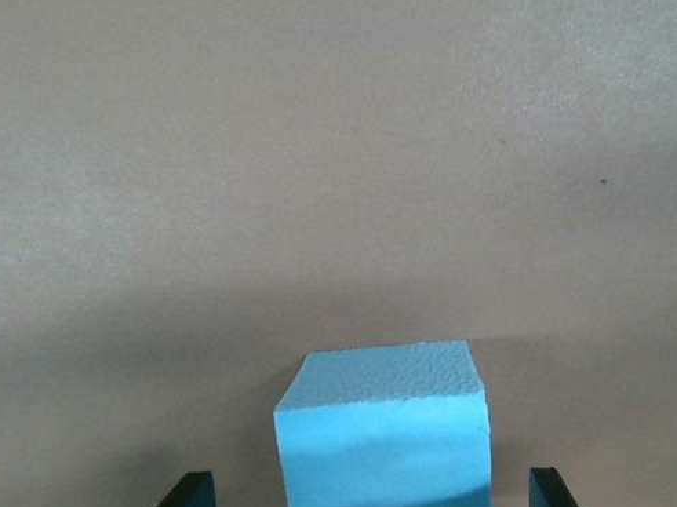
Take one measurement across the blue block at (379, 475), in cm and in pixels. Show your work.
Actual size ≈ 5.4 cm
Edges: (284, 484), (491, 465)
Apparent size = √((491 − 284)² + (484 − 465)²) = 208 px
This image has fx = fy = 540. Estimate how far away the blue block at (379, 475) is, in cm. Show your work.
Depth = focal length × actual size / apparent size = 540 × 5.4 / 208 = 14.0 cm
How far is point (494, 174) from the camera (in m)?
0.190
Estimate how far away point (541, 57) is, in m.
0.183
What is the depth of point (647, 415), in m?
0.204
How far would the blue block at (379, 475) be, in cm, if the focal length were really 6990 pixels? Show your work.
Depth = focal length × actual size / apparent size = 6990 × 5.4 / 208 = 181.5 cm
